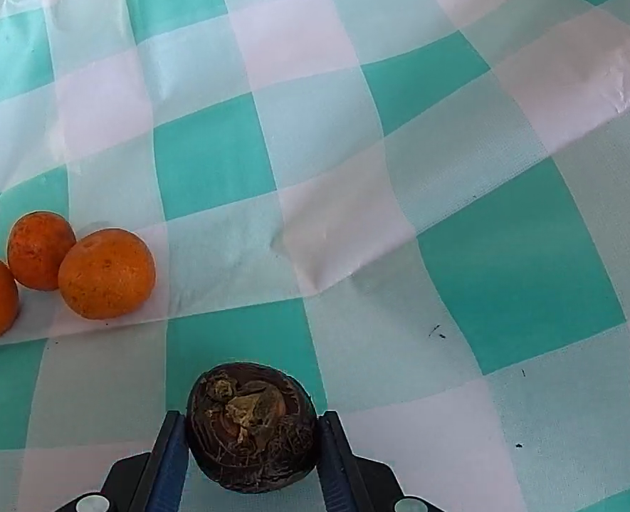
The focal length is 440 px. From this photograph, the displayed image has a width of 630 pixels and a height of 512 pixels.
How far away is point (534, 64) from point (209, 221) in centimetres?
16.0

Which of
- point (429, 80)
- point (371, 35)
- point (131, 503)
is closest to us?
point (131, 503)

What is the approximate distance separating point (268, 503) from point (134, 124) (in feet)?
0.66

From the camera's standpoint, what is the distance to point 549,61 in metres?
0.13

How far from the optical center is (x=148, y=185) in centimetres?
21.1

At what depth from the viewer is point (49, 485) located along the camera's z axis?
11.6cm

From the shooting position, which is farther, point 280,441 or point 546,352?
point 546,352

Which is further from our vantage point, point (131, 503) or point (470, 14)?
point (470, 14)

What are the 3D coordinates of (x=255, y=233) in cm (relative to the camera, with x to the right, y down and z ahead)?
(-2.7, -1.0, 20.4)

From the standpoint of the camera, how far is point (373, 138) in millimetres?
193

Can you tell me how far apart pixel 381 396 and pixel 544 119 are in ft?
0.36

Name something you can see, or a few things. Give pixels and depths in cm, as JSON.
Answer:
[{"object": "dark brown round fruit", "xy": [252, 436], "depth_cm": 10.1}]

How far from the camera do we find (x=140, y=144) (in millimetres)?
218

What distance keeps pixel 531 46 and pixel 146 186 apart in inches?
7.51

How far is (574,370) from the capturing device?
0.12 metres

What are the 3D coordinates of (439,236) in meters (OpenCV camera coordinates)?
(0.044, -0.007, 0.150)

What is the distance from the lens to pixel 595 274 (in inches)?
4.29

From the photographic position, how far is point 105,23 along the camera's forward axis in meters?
0.22
